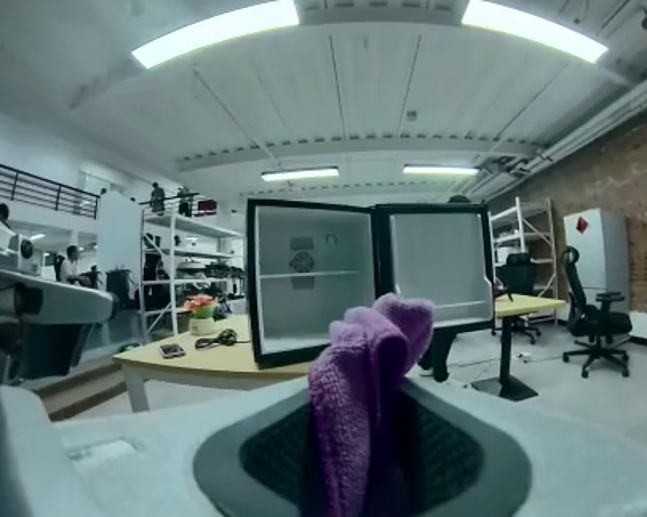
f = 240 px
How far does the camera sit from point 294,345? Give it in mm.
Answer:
700 mm.
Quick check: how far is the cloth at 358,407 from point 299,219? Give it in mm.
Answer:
697 mm.
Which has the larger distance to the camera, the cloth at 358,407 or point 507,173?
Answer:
Point 507,173.
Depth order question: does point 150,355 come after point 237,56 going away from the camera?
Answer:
No.
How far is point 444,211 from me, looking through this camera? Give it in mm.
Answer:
746 mm.
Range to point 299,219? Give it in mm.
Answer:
745 mm.
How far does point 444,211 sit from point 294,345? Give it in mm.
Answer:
651 mm.
